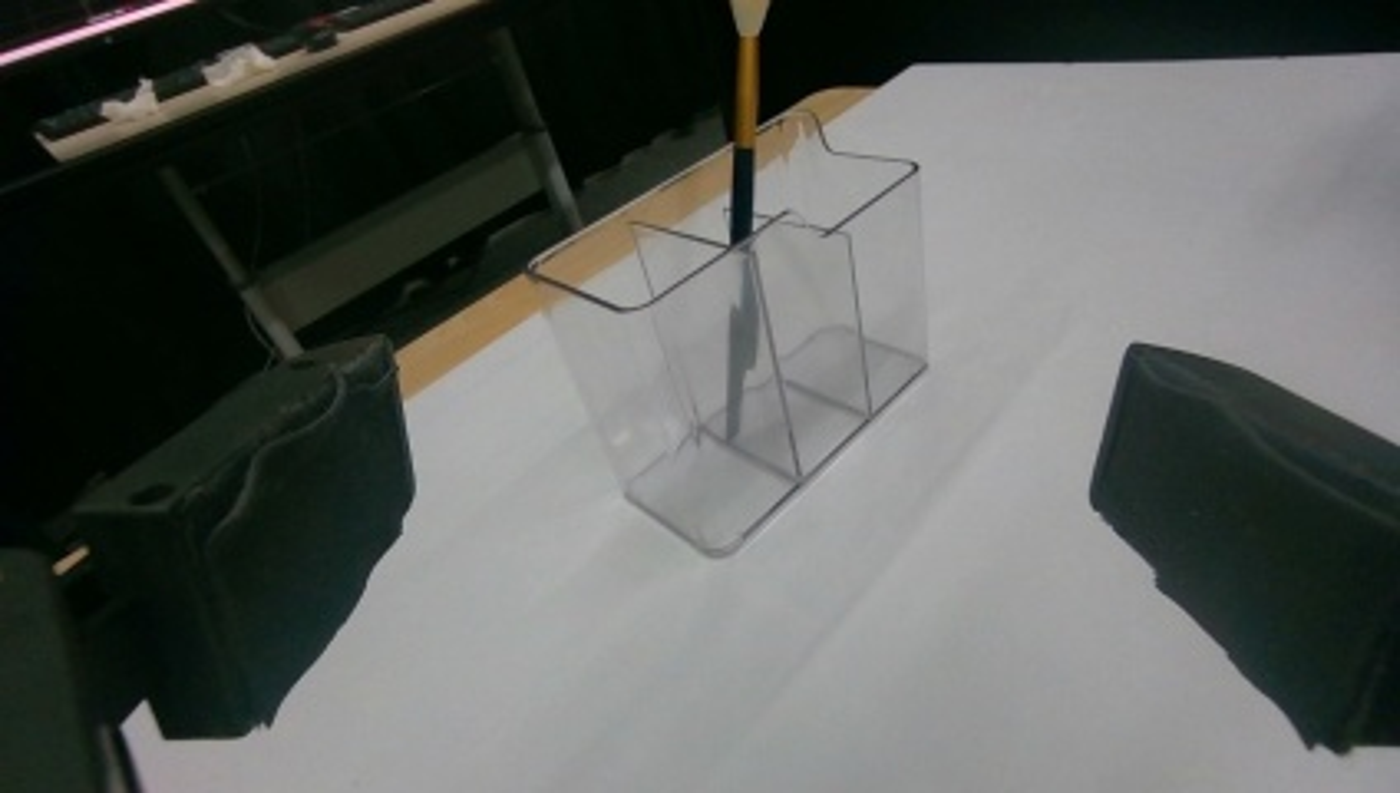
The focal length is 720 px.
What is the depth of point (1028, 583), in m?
0.209
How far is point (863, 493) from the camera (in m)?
0.252
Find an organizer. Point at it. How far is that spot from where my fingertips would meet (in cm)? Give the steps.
Where the fingertips would meet: at (731, 366), depth ~ 10.8 cm
Organizer: at (744, 345), depth ~ 21.4 cm
Forward = object depth - fingertip depth = 21.4 - 10.8 = 10.6 cm
Right of the fingertips ~ 0.8 cm
Down from the fingertips ~ -1.1 cm
Distance = sqrt(forward**2 + right**2 + down**2) = sqrt(10.6**2 + 0.8**2 + (-1.1)**2) = 10.7 cm
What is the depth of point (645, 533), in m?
0.262
